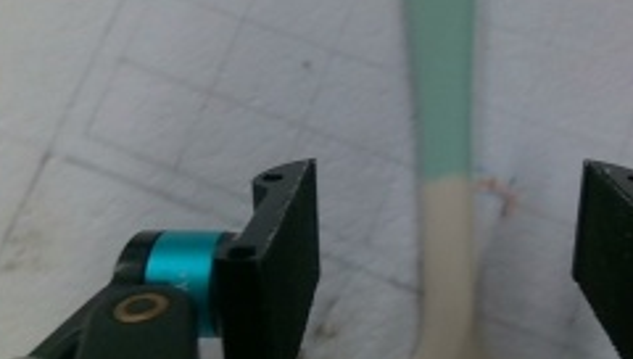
(1) Compute the depth of the spot at pixel [120, 3] in camera coordinates.
(A) 0.302 meters (B) 0.148 meters
Solution: B
(2) Give the depth of the spot at pixel [478, 27] relative to the camera.
(A) 0.470 meters (B) 0.133 meters (C) 0.250 meters
Solution: B
(3) Estimate depth: the spot at pixel [291, 80].
(A) 0.462 meters (B) 0.846 meters (C) 0.138 meters (D) 0.253 meters
Solution: C
(4) How far apart, point to point, are the spot at pixel [547, 289] and the spot at pixel [478, 27]?
(A) 0.034 meters (B) 0.117 meters (C) 0.018 meters (D) 0.063 meters
Solution: D
